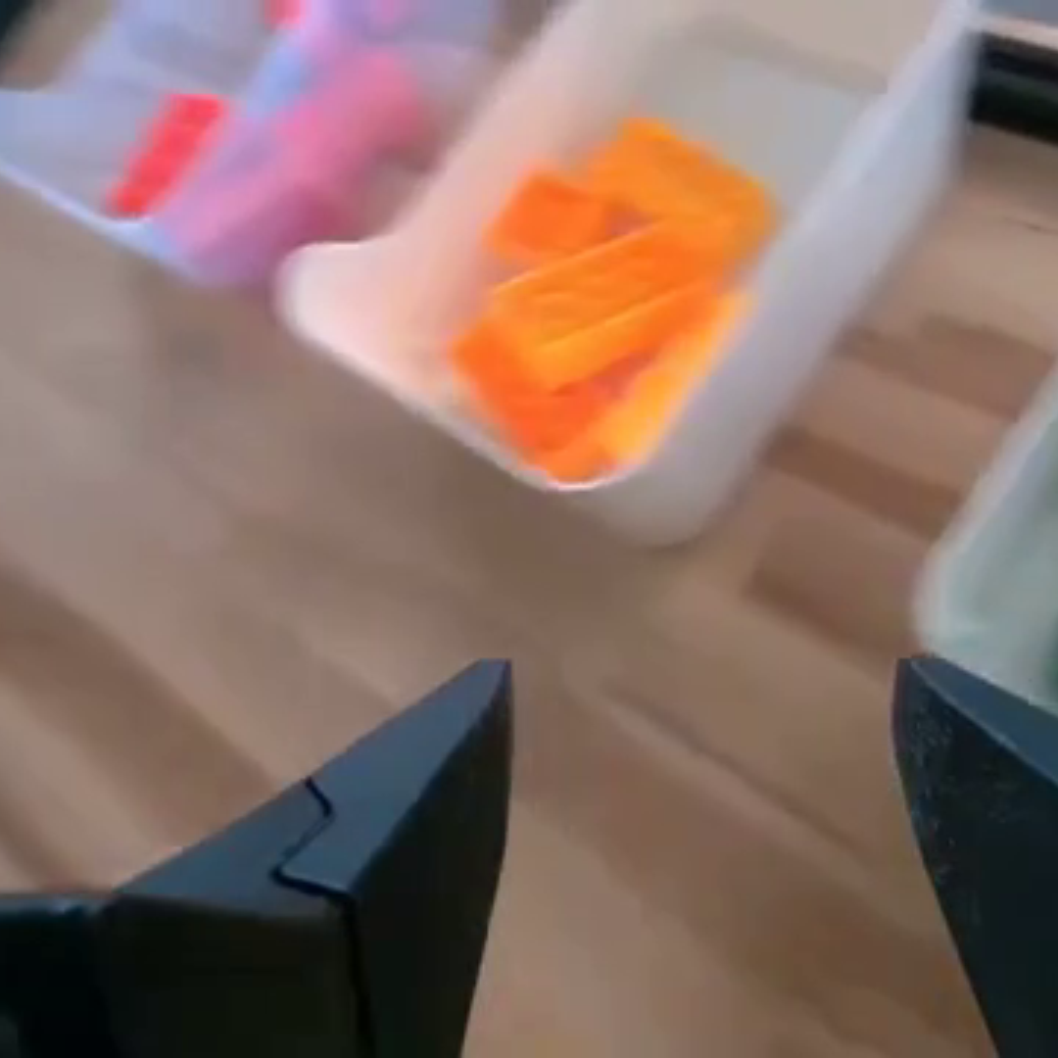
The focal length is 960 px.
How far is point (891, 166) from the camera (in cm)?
27.2
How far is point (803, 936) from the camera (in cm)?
26.9
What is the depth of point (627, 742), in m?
0.30
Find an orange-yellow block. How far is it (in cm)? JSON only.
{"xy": [659, 174], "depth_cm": 33.3}
